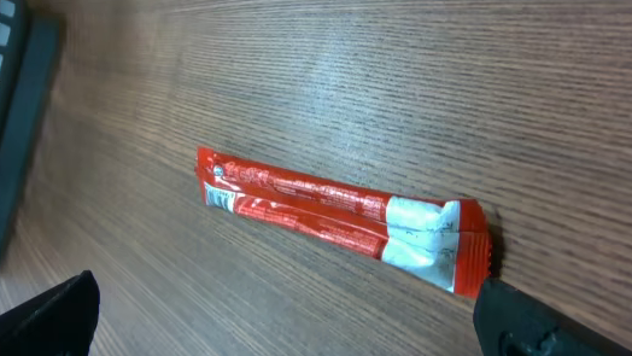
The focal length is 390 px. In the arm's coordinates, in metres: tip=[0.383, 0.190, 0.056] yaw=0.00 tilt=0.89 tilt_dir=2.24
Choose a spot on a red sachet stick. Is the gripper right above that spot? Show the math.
Red sachet stick: pixel (340, 212)
Spot straight below the gripper: (397, 277)
Offset right in the picture ≈ -0.016 m
Offset up in the picture ≈ 0.024 m
Picture right, in the arm's axes = (cos(yaw), sin(yaw)) = (cos(0.00), sin(0.00)) = (1.000, 0.000)
Picture up, in the arm's axes = (-sin(yaw), cos(yaw)) = (0.000, 1.000)
Move = offset right × picture right + offset up × picture up = -0.016 × (1.000, 0.000) + 0.024 × (0.000, 1.000) = (-0.016, 0.024) m
Goal = tip + move = (0.383, 0.190) + (-0.016, 0.024) = (0.367, 0.214) m
Length of the move = √((-0.016)² + 0.024²) = 0.029 m
Lined up (within 0.02 m)? 0.029 ≥ 0.02, so no
